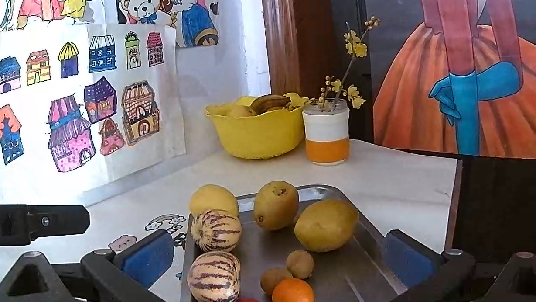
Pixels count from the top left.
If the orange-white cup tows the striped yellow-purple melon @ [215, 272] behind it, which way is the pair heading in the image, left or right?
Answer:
Right
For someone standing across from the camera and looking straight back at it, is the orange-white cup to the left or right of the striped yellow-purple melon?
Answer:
Left
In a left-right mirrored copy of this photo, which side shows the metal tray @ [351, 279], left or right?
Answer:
Left
